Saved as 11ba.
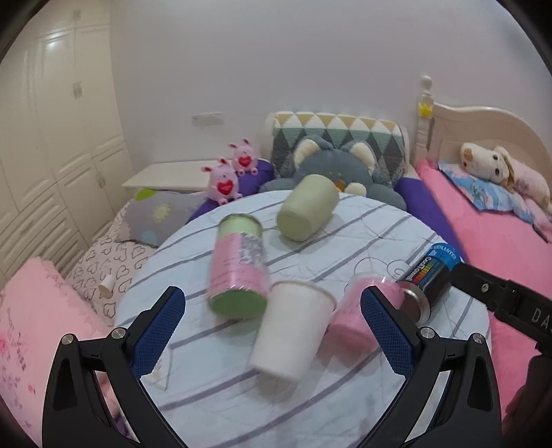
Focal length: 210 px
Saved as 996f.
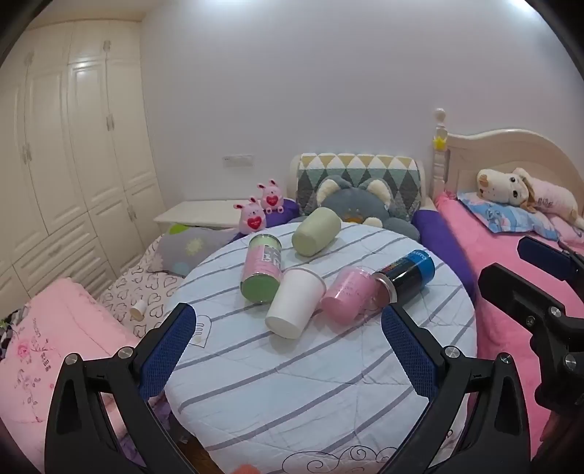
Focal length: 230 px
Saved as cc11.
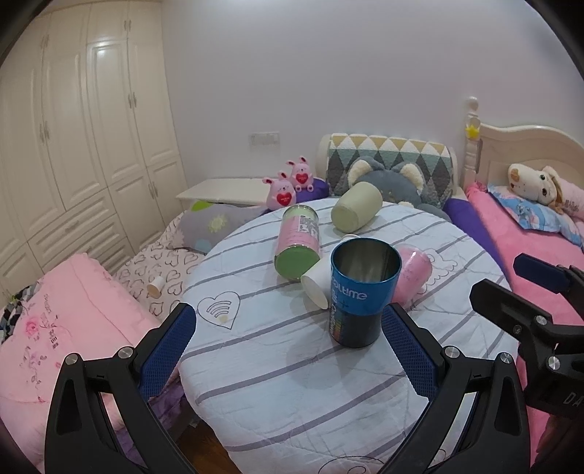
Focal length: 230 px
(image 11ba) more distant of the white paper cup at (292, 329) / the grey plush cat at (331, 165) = the grey plush cat
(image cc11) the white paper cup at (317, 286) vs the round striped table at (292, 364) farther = the white paper cup
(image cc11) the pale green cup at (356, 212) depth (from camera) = 15.5in
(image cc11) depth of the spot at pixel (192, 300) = 11.9in
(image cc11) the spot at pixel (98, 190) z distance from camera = 46.6in
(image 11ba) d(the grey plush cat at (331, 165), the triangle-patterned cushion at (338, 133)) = 8.4in
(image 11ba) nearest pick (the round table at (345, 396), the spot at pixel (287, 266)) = the round table at (345, 396)
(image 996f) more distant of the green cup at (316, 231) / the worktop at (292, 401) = the green cup
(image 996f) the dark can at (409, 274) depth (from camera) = 11.8in
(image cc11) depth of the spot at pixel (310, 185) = 39.6in
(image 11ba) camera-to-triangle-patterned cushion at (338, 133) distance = 35.3in
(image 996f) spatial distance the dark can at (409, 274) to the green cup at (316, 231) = 8.3in
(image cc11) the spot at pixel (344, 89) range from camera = 39.9in
